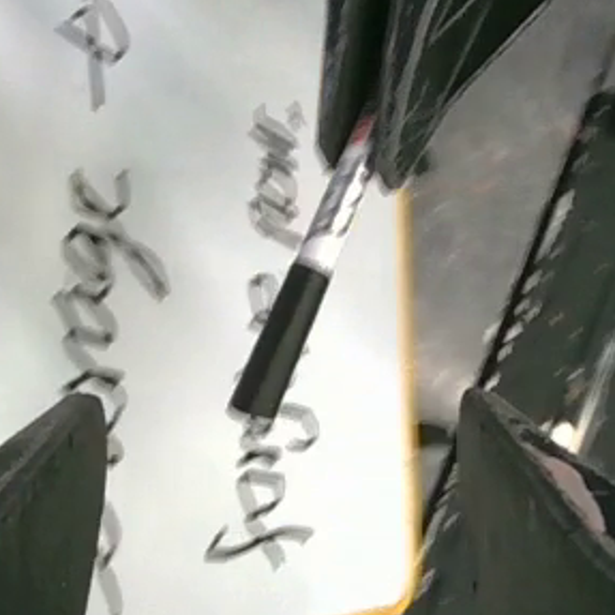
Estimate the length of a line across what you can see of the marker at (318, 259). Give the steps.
True span ≈ 7.5 cm
Edges: (249, 416), (370, 144)
Apparent span = √((370 − 249)² + (416 − 144)²) = 298 px
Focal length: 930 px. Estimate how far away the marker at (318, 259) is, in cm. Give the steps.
Depth = focal length × true span / apparent span = 930 × 7.5 / 298 = 23.4 cm
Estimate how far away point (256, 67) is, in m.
0.42
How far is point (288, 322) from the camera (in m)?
0.23
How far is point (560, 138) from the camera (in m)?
0.58
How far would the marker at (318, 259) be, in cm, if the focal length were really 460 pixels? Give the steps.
Depth = focal length × true span / apparent span = 460 × 7.5 / 298 = 11.6 cm
